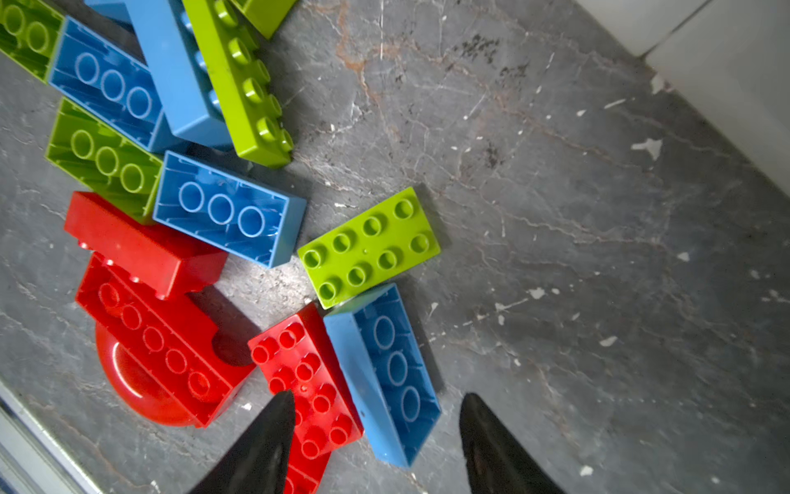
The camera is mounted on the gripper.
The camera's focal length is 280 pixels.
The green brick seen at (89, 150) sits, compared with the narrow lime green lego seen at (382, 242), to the left in the photo.
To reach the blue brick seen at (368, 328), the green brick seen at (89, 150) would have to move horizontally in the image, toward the right.
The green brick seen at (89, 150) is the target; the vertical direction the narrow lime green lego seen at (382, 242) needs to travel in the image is up.
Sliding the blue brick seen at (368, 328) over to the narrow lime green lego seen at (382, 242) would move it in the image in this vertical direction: up.
